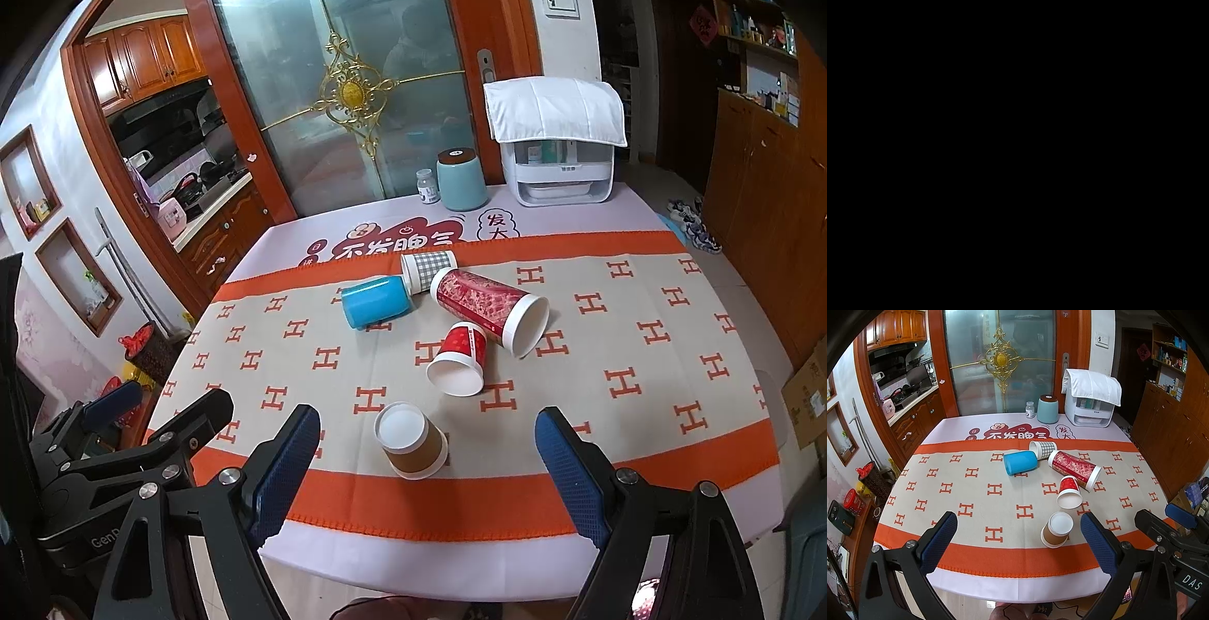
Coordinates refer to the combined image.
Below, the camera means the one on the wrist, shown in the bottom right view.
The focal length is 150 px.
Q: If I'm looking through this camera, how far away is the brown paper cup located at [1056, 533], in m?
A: 0.287 meters, roughly.
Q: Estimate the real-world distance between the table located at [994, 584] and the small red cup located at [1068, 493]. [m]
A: About 0.306 meters, straight-line.
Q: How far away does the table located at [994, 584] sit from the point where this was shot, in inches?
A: Looks like 10.8 inches.
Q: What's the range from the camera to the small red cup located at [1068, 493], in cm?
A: The depth is 37.1 centimeters.
